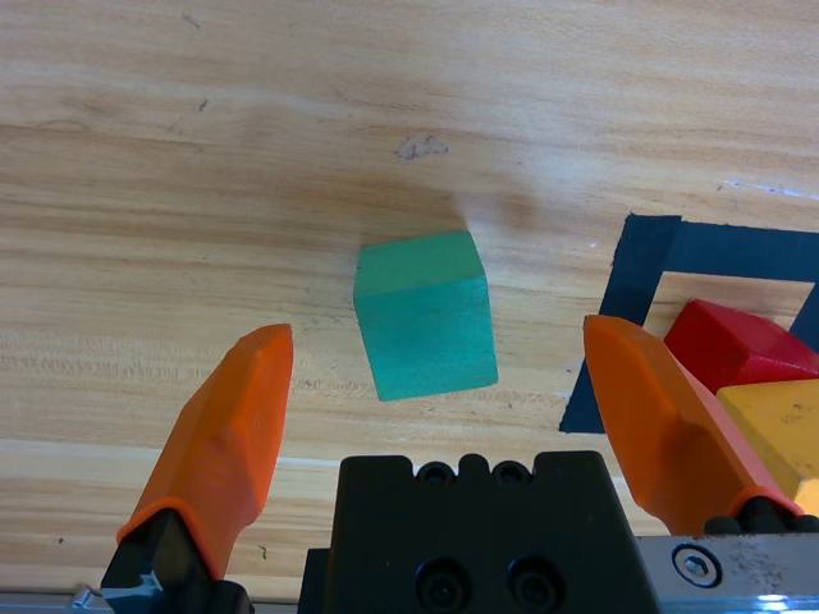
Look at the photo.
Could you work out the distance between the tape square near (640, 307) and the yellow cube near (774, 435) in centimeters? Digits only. 6.6
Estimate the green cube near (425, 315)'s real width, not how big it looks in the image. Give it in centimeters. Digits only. 3.9
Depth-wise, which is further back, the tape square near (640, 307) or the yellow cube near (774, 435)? tape square
